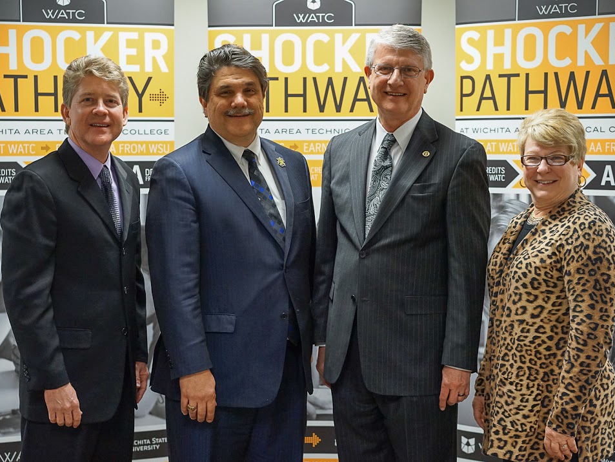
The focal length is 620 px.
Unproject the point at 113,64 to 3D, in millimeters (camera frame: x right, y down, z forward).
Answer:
(-742, -638, 2364)

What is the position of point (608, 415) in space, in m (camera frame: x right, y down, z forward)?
(0.99, 0.61, 2.03)

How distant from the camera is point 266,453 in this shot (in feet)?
7.72

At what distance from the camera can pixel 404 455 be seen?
2255mm

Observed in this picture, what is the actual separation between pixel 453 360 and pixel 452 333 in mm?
97

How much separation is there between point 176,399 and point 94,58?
130cm

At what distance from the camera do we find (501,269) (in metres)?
2.22

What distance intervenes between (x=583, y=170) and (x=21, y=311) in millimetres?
2902

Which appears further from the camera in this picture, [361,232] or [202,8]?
[202,8]

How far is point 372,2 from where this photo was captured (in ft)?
12.0

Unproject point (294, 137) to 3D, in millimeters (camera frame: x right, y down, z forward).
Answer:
(-78, -569, 3744)

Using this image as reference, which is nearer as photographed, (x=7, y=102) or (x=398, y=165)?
(x=398, y=165)

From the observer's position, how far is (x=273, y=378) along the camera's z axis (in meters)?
2.26

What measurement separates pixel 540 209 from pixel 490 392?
0.68 metres

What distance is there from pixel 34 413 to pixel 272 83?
2.29 meters

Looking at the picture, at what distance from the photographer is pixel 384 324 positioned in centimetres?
224

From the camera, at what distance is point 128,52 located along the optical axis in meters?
3.56

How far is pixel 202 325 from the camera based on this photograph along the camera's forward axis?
7.16 ft

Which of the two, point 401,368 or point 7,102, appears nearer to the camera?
point 401,368

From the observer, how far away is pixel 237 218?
88.2 inches

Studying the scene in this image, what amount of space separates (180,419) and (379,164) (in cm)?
120
